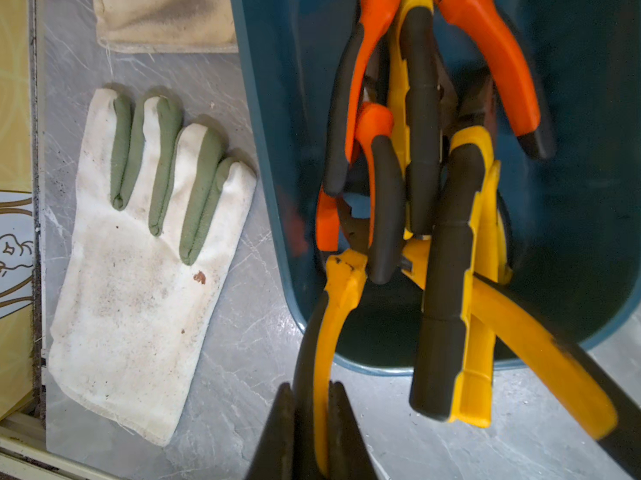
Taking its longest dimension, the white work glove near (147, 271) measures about 260 mm.
